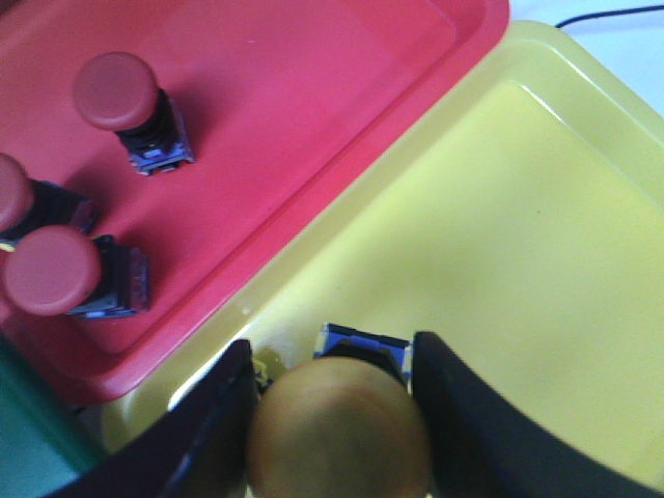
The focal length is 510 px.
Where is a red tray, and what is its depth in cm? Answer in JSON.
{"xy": [294, 92], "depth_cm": 31.3}
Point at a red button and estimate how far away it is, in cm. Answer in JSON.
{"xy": [52, 275], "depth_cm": 21.6}
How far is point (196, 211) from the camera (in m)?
0.299
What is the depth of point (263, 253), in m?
0.265
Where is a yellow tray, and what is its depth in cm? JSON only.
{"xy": [503, 230], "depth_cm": 29.7}
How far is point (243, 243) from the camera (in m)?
0.293
